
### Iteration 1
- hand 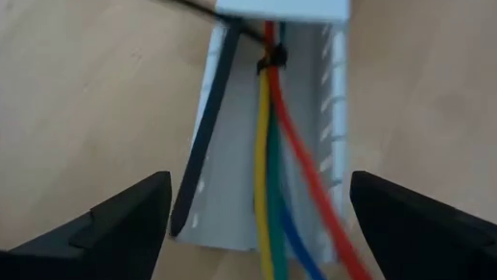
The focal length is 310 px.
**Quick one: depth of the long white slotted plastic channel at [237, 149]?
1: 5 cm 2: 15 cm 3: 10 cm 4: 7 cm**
2

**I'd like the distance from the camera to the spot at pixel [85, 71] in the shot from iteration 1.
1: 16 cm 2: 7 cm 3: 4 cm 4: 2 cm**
1


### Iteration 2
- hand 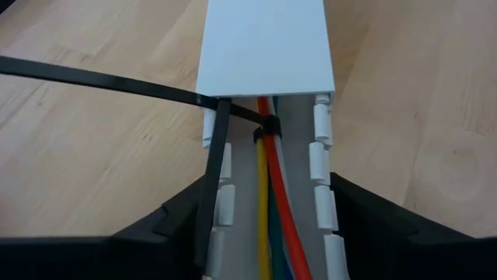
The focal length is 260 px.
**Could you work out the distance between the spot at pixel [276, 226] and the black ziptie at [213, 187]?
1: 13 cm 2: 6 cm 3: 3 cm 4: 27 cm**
3

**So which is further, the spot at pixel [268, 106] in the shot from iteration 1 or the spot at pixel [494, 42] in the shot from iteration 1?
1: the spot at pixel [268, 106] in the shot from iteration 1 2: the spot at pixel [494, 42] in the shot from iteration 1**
2

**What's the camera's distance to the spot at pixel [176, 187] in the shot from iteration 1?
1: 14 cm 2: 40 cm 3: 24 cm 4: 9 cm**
1

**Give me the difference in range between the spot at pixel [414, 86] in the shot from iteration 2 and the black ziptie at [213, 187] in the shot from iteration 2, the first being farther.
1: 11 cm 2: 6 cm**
2

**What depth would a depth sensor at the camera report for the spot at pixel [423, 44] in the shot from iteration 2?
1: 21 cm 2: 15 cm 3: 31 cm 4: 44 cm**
2

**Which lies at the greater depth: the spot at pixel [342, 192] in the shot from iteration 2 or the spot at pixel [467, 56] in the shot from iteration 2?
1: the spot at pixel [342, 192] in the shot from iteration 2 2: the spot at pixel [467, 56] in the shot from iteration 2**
2

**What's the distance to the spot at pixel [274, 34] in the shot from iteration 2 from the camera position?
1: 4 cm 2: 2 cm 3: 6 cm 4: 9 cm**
4

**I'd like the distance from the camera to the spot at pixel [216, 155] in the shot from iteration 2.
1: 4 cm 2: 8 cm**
2

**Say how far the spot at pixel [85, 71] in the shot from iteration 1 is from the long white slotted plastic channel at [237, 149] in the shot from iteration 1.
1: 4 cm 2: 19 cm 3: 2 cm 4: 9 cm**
4

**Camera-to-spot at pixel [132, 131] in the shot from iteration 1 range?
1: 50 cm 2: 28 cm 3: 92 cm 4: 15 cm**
4

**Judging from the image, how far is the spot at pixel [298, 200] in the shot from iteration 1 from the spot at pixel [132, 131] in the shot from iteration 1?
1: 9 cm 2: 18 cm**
1

